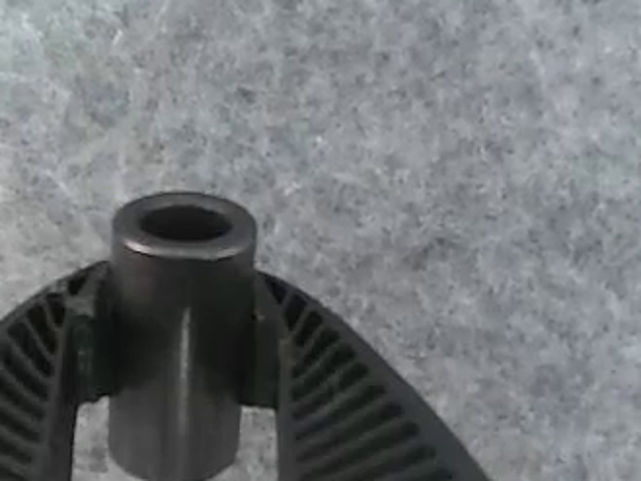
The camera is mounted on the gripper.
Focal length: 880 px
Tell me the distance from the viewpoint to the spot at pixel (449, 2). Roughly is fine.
Relative to the camera, the spot at pixel (449, 2) sits at a depth of 16 cm.
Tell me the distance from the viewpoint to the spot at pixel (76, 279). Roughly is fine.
Relative to the camera, the spot at pixel (76, 279) sits at a depth of 13 cm.
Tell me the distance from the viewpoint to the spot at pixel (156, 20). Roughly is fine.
Relative to the camera, the spot at pixel (156, 20) sits at a depth of 16 cm.
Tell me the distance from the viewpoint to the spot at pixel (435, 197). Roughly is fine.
Relative to the camera, the spot at pixel (435, 197) sits at a depth of 16 cm.
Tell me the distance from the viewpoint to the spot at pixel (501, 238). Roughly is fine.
Relative to the camera, the spot at pixel (501, 238) sits at a depth of 16 cm.
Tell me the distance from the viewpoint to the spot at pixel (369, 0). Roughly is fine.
Relative to the camera, the spot at pixel (369, 0) sits at a depth of 16 cm.
